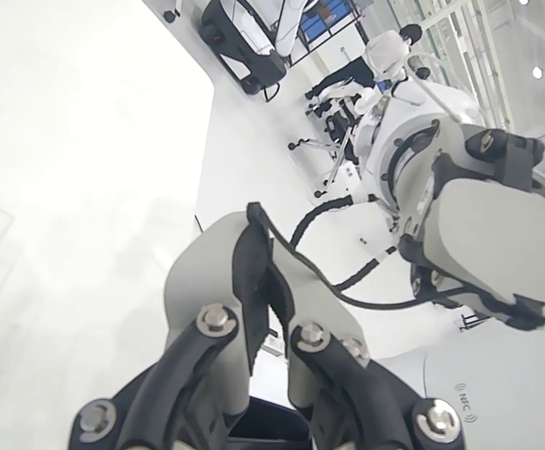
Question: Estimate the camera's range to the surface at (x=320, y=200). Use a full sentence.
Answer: The camera is separated from the surface at (x=320, y=200) by 11.1 ft.

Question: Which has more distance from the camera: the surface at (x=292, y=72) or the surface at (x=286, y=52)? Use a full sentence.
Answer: In terms of distance to the camera, between the surface at (x=286, y=52) and the surface at (x=292, y=72) the larger belongs to the surface at (x=292, y=72).

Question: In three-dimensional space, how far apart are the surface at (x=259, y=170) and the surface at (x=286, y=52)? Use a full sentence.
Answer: The distance of the surface at (x=259, y=170) from the surface at (x=286, y=52) is about 3.3 ft.

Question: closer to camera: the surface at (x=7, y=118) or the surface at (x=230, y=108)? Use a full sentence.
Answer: For the surface at (x=7, y=118) versus the surface at (x=230, y=108), closer to the camera is the surface at (x=7, y=118).

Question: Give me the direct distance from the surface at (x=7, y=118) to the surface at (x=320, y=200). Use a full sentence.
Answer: In the real scene, the surface at (x=7, y=118) and the surface at (x=320, y=200) are separated by 10.4 ft, point to point.

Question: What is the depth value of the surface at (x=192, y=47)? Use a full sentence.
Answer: Relative to the camera, the surface at (x=192, y=47) sits at a depth of 8.0 ft.

